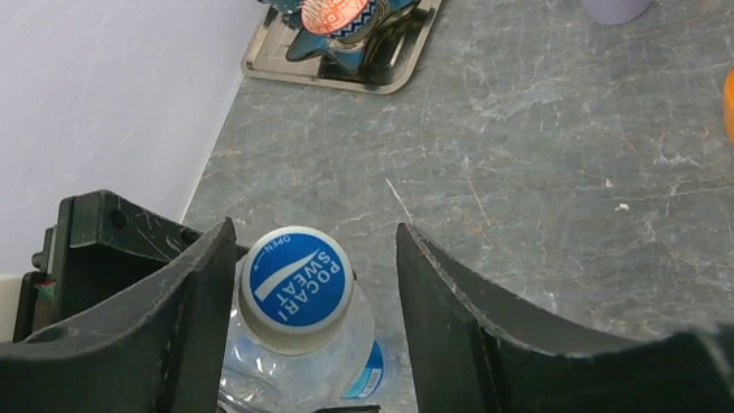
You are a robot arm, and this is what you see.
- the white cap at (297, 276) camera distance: 13.1 centimeters.
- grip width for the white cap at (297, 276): 2.9 centimeters.
